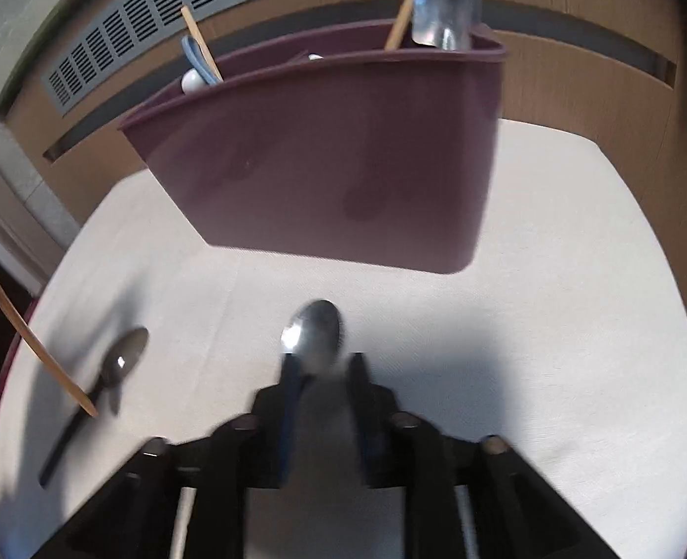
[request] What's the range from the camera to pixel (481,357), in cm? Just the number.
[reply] 11.7
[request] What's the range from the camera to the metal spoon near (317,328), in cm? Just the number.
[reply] 12.6
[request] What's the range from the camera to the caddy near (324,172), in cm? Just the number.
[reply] 11.3
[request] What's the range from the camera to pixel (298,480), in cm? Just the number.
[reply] 10.0
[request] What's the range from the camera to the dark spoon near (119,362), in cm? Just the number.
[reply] 14.7
